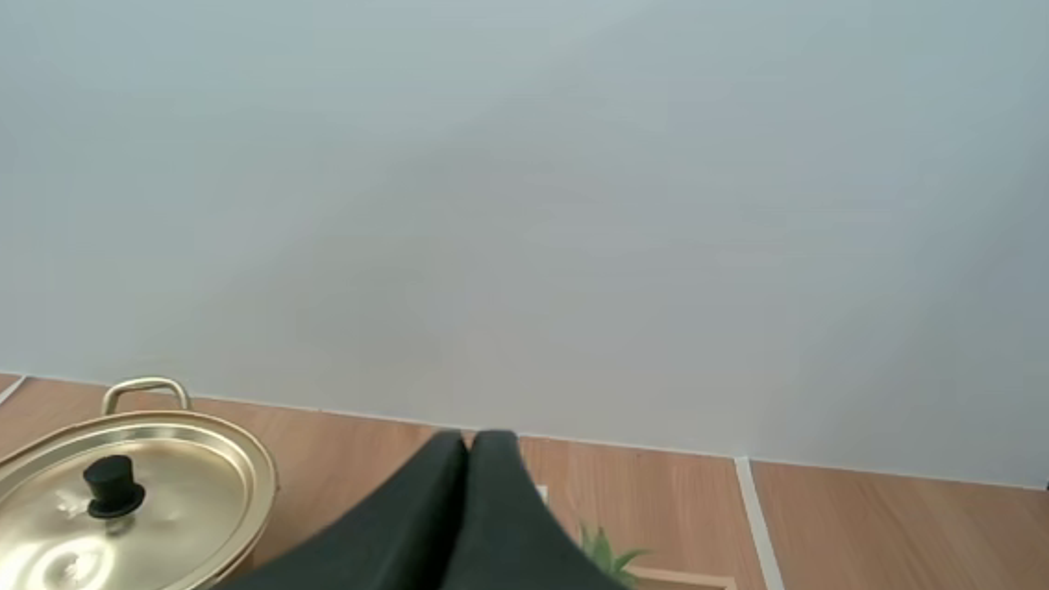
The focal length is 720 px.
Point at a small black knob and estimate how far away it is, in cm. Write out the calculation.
Pixel: (119, 494)
Opposite edges: (109, 455), (118, 514)
Apparent span = √((118 − 109)² + (514 − 455)²) = 60 px
True span ≈ 3.2 cm
Distance from the camera = focal length × true span ÷ apparent span = 720 × 3.2 ÷ 60 = 38.4 cm
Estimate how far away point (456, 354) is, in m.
0.575
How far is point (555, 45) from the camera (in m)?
0.468
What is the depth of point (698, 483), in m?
0.566
